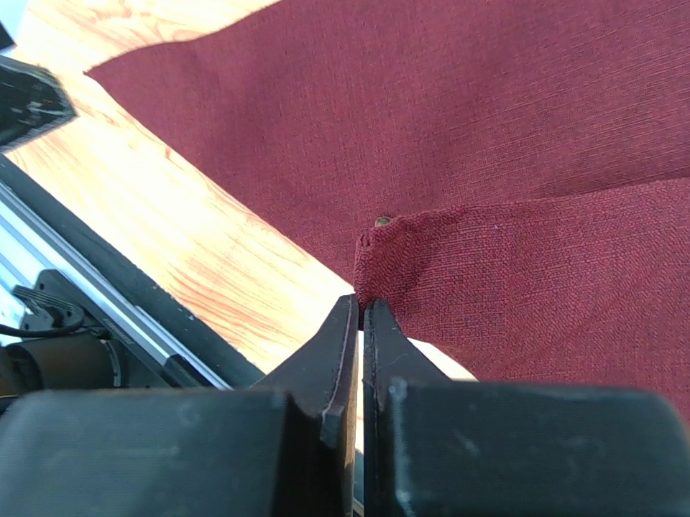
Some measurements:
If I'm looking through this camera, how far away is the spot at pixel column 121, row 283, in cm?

36.8 centimeters

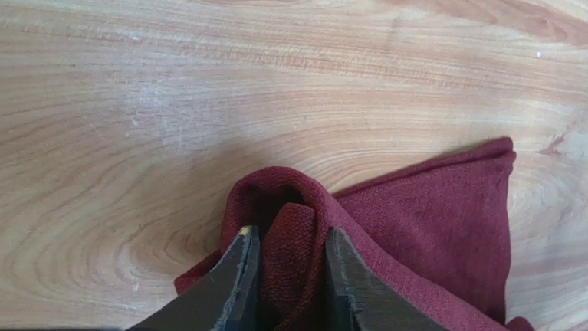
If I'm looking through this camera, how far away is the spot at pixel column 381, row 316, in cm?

8.3 centimeters

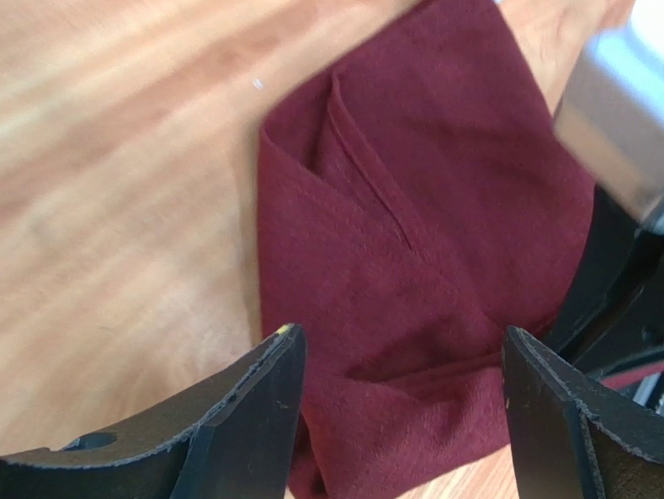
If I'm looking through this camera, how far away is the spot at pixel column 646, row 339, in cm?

17.6 centimeters

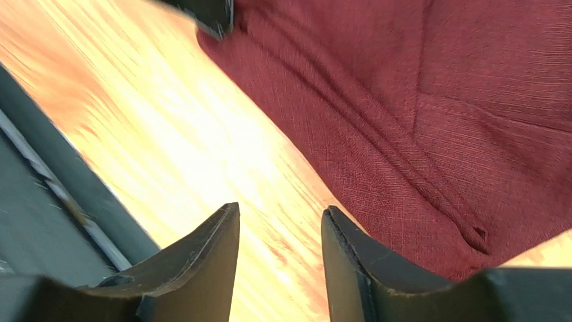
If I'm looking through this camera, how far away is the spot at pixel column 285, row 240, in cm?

23.5 centimeters

